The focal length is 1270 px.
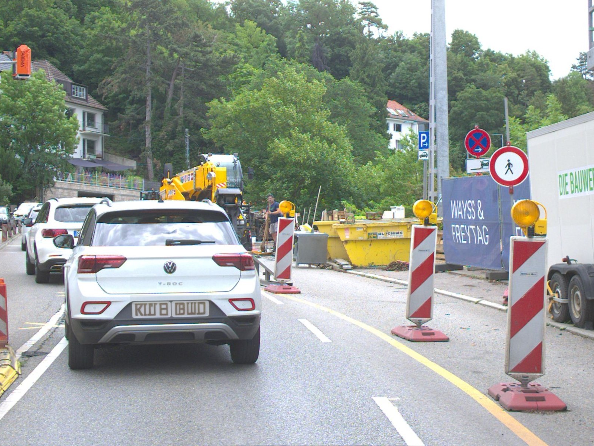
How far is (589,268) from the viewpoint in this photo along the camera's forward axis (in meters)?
15.1

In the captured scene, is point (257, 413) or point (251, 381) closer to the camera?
point (257, 413)

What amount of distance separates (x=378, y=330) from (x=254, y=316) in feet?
14.5

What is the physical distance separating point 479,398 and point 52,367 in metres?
4.28

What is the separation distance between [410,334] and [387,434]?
228 inches

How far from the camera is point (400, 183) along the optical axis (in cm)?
6183

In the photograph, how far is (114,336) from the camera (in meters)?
10.7

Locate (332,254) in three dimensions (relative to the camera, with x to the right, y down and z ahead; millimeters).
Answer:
(871, 758, 30997)

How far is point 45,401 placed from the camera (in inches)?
394

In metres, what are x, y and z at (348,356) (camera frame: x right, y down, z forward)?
(0.51, 1.33, 12.74)

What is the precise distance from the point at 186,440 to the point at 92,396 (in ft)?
6.92

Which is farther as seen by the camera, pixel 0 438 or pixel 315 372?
pixel 315 372

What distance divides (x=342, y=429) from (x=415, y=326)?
723 cm

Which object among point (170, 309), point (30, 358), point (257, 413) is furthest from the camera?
point (30, 358)

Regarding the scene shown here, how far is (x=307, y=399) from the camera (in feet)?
32.8

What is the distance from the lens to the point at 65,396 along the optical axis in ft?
33.6

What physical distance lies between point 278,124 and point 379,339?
59.9m

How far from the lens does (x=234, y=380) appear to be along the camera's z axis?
11109 mm

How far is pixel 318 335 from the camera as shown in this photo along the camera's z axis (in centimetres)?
1472

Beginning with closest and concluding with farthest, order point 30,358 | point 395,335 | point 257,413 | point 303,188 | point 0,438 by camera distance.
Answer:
1. point 0,438
2. point 257,413
3. point 30,358
4. point 395,335
5. point 303,188

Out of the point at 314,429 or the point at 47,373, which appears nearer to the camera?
the point at 314,429

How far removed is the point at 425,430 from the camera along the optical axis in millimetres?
8781

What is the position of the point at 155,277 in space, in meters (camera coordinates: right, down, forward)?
(-1.18, 0.46, 10.65)
